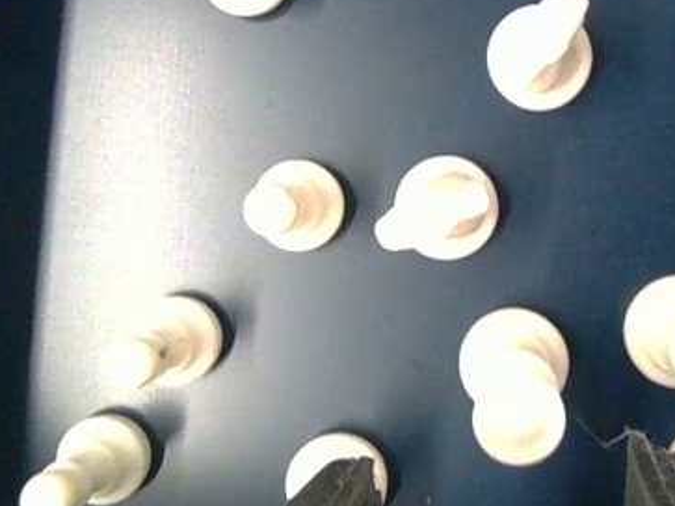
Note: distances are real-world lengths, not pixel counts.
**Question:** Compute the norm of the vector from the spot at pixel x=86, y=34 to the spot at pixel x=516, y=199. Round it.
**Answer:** Approximately 0.08 meters.

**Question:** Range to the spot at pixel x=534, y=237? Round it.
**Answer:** Approximately 0.14 meters.

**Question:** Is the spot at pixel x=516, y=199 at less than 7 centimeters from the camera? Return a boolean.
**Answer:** False

